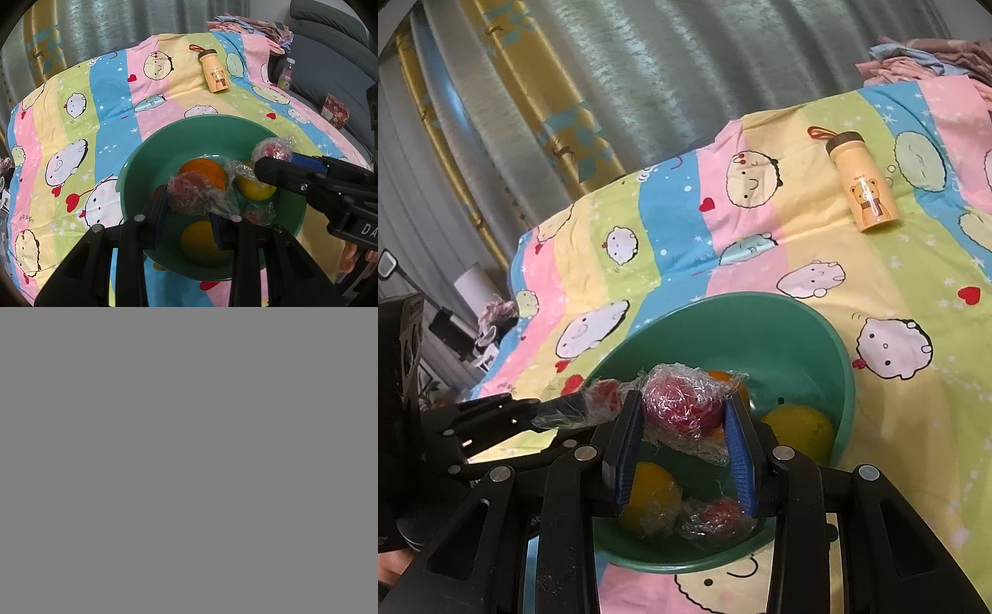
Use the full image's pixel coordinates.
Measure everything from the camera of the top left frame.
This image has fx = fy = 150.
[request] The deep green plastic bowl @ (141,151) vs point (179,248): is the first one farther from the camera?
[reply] yep
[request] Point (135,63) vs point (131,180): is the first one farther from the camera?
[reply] yep
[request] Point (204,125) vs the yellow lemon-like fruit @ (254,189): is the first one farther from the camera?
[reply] yep
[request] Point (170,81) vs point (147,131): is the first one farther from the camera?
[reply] yep
